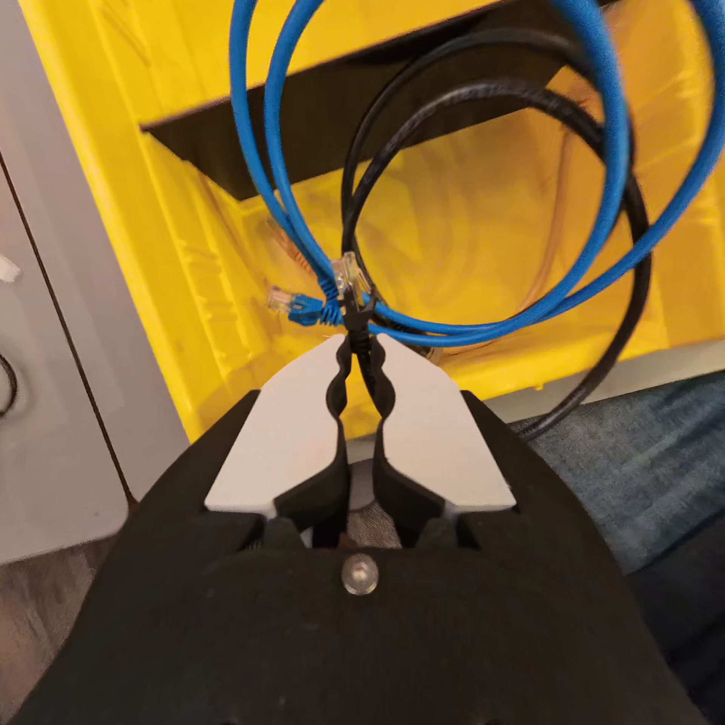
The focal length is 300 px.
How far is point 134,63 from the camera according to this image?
122mm

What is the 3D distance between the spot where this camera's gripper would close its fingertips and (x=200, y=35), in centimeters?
20.8

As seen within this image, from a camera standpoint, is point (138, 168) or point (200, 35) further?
point (200, 35)

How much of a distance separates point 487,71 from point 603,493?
252mm

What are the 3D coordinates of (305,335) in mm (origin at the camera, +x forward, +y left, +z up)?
(199, 37, 17)

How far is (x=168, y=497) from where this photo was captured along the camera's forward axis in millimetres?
64

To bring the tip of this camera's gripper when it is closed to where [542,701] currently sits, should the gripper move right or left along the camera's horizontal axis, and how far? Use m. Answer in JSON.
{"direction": "right", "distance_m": 0.022}

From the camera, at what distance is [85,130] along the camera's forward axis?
0.092 meters

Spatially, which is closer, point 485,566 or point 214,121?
point 485,566

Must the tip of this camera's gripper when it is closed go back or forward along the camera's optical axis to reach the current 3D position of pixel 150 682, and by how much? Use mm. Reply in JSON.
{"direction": "back", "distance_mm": 104}

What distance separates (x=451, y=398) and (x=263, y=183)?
11.0 cm

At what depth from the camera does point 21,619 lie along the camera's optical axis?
1.015 metres

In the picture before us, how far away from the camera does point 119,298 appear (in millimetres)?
200

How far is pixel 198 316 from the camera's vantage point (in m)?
0.122

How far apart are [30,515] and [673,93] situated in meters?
0.441

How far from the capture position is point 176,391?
10.4cm

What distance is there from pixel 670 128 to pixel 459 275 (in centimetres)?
10.2

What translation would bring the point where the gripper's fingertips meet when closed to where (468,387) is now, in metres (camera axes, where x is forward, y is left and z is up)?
(0.009, -0.053, -0.023)

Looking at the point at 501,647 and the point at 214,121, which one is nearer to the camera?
the point at 501,647

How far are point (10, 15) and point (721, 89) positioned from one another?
0.350 meters

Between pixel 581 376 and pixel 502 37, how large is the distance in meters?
0.183

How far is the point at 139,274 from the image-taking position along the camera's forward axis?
99mm

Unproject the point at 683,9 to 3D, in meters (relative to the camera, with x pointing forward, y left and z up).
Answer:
(0.106, -0.112, 0.124)

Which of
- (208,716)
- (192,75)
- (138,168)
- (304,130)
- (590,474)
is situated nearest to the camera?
(208,716)

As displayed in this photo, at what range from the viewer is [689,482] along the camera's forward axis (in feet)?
0.665

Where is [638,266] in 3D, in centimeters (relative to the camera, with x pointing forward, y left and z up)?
(12.5, -11.4, 3.9)

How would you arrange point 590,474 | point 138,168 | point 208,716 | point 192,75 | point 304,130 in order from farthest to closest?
point 590,474, point 192,75, point 304,130, point 138,168, point 208,716
